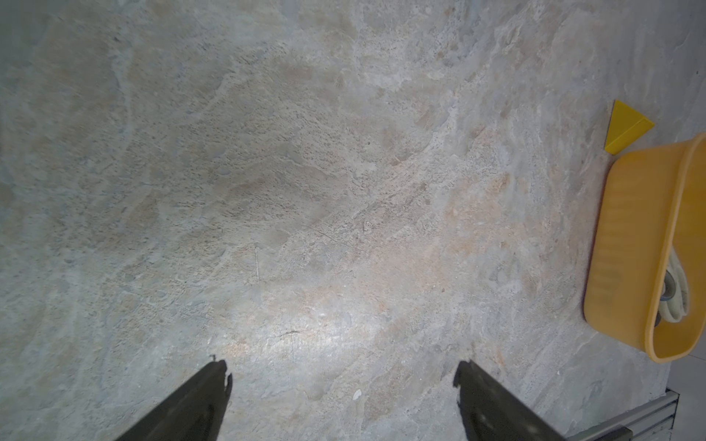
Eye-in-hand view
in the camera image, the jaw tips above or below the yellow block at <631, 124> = below
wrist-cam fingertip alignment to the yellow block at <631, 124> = 0.343 m to the right, 0.061 m up
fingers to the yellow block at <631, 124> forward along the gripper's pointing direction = 0.254 m
